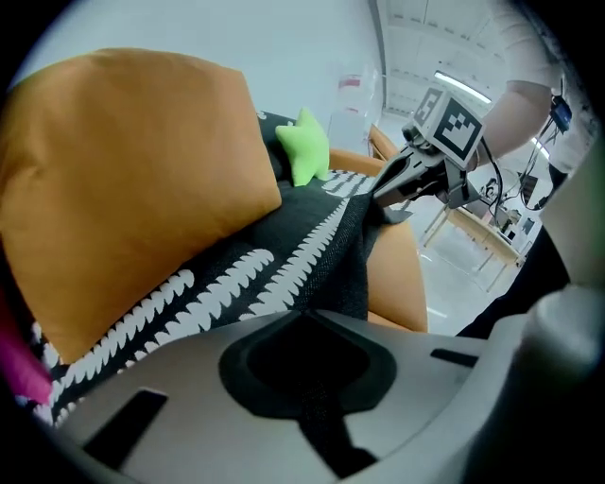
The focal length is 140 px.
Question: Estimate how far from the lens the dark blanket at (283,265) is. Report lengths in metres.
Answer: about 0.228 m

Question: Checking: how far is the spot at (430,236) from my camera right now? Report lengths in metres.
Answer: about 1.132 m

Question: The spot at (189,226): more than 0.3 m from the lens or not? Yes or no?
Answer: no

